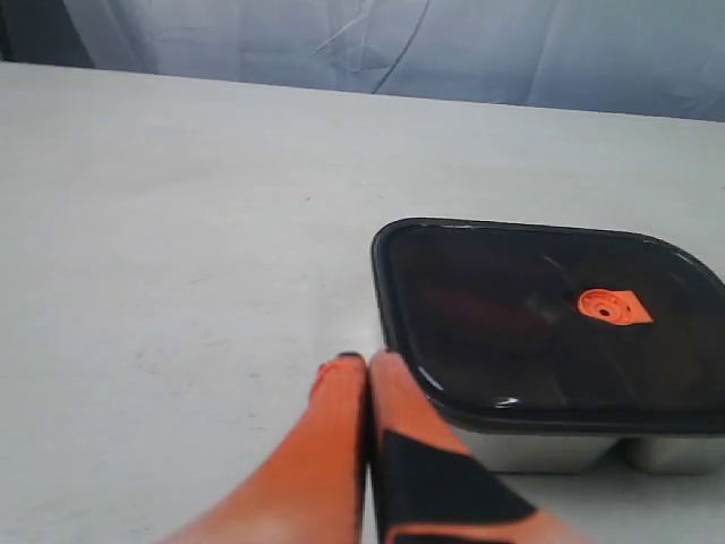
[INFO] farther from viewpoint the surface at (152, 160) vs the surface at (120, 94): the surface at (120, 94)
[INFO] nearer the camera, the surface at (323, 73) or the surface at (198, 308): the surface at (198, 308)
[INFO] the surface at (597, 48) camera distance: 750 mm
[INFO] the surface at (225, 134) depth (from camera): 533 mm
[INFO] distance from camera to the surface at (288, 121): 574 mm
